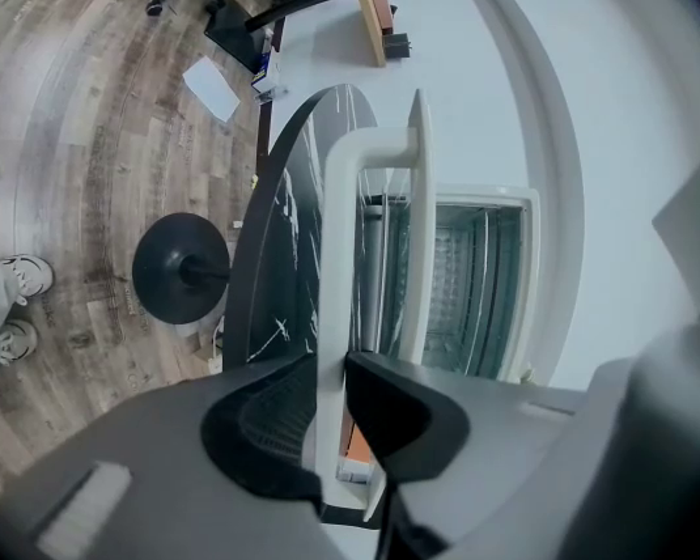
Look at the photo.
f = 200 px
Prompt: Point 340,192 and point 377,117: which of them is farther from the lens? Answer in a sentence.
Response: Point 377,117 is the farther one.

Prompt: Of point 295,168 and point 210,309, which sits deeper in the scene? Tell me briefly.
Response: Looks like point 210,309.

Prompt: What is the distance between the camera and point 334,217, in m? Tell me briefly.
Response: Somewhere near 0.090 m.

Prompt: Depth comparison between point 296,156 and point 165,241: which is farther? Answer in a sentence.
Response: I think point 165,241.

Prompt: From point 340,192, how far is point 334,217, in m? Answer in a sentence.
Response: I'd say 0.013 m.

